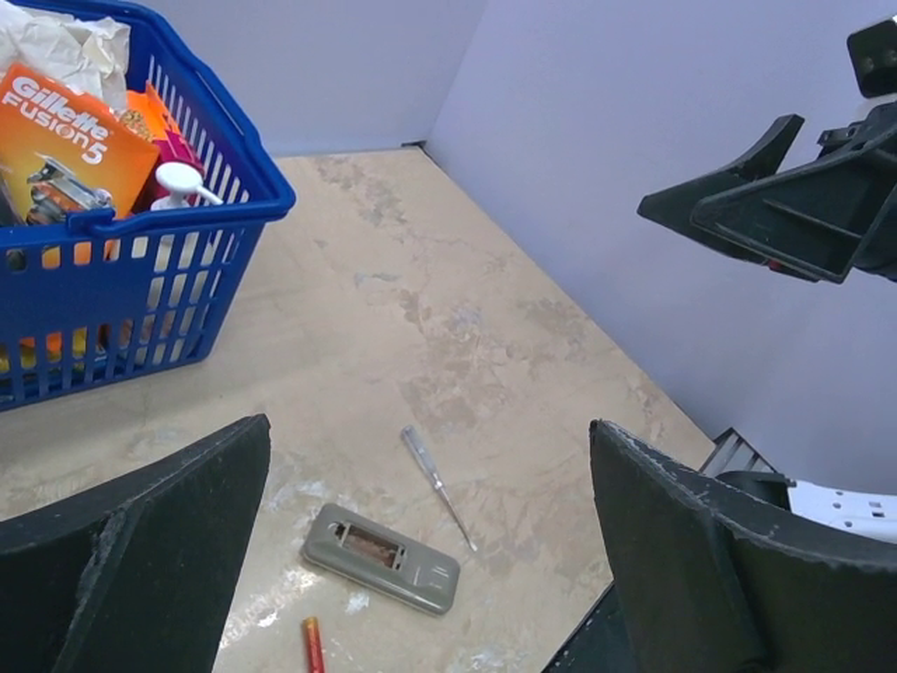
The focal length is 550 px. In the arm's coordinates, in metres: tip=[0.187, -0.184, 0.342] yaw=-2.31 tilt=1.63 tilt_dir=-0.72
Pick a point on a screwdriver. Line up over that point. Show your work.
Screwdriver: pixel (409, 433)
Going straight down, the gripper lands: below the image
Error right in the image ≈ 0.101 m
Error up in the image ≈ 0.249 m
Image right, in the arm's axes = (cos(yaw), sin(yaw)) = (cos(-2.31), sin(-2.31)) = (-0.674, -0.739)
Image up, in the arm's axes = (-sin(yaw), cos(yaw)) = (0.739, -0.674)
Move = error right · image right + error up · image up = 0.101 · (-0.674, -0.739) + 0.249 · (0.739, -0.674) = (0.116, -0.242) m
Target = tip + move = (0.187, -0.184) + (0.116, -0.242) = (0.303, -0.426) m
Length of the move = √(0.116² + (-0.242)²) = 0.268 m
Lined up already (within 0.02 m)? 0.268 ≥ 0.02, so no
